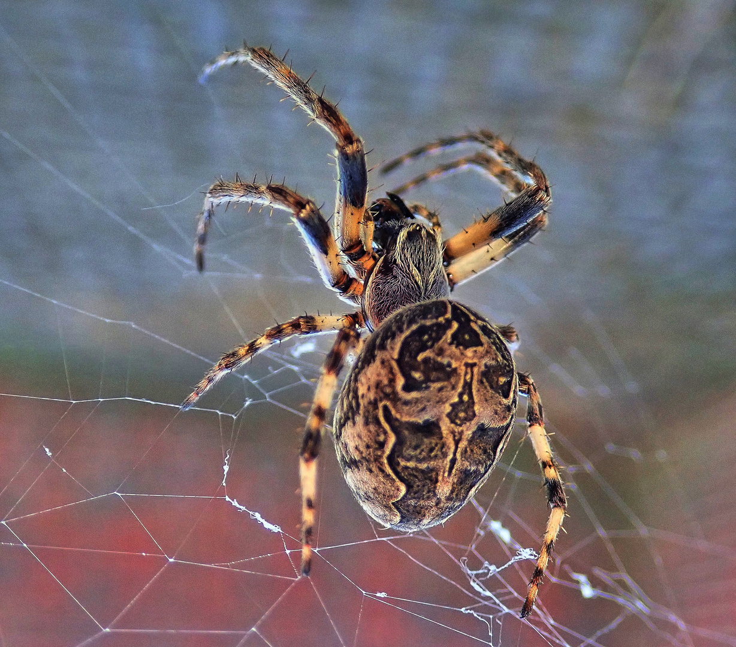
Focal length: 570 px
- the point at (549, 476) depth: 3.1 cm.
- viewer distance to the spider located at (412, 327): 2.6 cm.
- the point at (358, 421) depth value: 2.5 cm.
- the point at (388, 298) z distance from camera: 3.3 cm.
